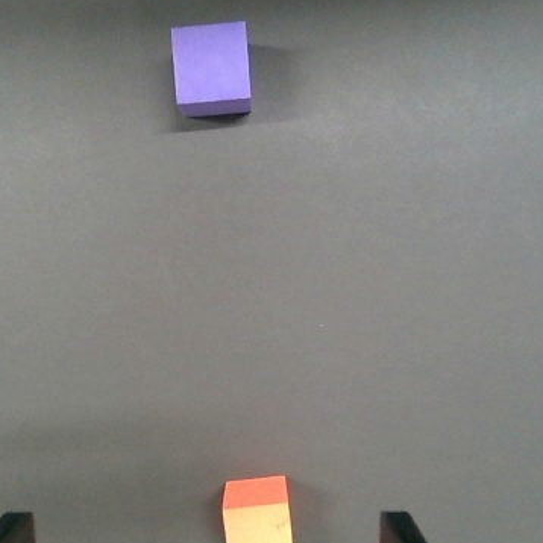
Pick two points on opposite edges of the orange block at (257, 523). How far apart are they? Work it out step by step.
True span ≈ 6.0 cm
Opposite edges: (225, 527), (290, 520)
Apparent span = √((290 − 225)² + (527 − 520)²) = 65 px
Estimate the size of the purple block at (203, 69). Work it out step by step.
True span ≈ 6.0 cm
Opposite edges: (175, 72), (248, 66)
Apparent span = √((248 − 175)² + (72 − 66)²) = 73 px
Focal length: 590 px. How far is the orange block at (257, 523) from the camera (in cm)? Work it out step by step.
Distance from the camera = focal length × true span / apparent span = 590 × 6.0 / 65 = 54.5 cm
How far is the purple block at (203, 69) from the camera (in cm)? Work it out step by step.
Distance from the camera = focal length × true span / apparent span = 590 × 6.0 / 73 = 48.5 cm
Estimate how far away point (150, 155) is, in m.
0.55
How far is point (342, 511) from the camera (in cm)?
59.9
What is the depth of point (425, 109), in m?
0.53
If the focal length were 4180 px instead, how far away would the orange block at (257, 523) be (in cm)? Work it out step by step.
Distance from the camera = focal length × true span / apparent span = 4180 × 6.0 / 65 = 385.8 cm
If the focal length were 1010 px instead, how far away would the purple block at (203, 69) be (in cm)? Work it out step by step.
Distance from the camera = focal length × true span / apparent span = 1010 × 6.0 / 73 = 83.0 cm
